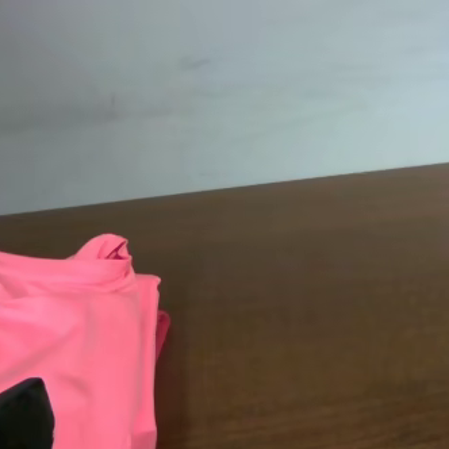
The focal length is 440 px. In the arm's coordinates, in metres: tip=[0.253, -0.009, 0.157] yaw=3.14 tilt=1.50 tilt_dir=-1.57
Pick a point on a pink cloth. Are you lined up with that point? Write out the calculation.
Pink cloth: at (3, 318)
Spot straight below the gripper: below the image
Error right in the image ≈ -0.179 m
Error up in the image ≈ 0.155 m
Image right, in the arm's axes = (cos(yaw), sin(yaw)) = (cos(3.14), sin(3.14)) = (-1.000, 0.002)
Image up, in the arm's axes = (-sin(yaw), cos(yaw)) = (-0.002, -1.000)
Move = error right × image right + error up × image up = -0.179 × (-1.000, 0.002) + 0.155 × (-0.002, -1.000) = (0.179, -0.155) m
Goal = tip + move = (0.253, -0.009) + (0.179, -0.155) = (0.432, -0.164) m
Length of the move = √(0.179² + (-0.155)²) = 0.237 m
Lined up (within 0.02 m)? 0.237 ≥ 0.02, so no
